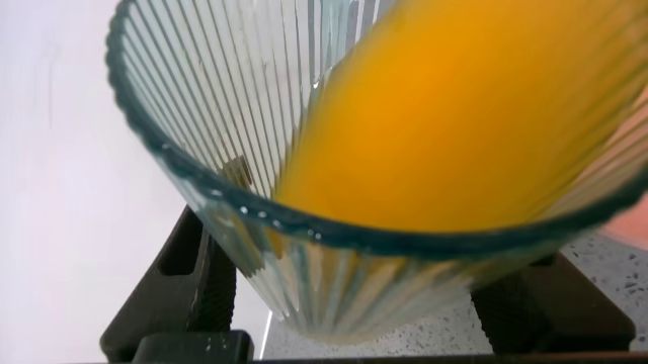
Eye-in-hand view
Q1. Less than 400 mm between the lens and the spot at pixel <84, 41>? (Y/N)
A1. Y

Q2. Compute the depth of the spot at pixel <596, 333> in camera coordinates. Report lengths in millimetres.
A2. Its depth is about 64 mm.

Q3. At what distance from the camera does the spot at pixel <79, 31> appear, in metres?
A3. It's about 0.276 m away.

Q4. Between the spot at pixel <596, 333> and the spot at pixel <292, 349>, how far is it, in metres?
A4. The distance is about 0.380 m.

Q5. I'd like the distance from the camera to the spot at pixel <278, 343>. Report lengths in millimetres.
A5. Roughly 418 mm.

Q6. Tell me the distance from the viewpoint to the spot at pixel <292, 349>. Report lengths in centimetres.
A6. 39.1 cm or so.

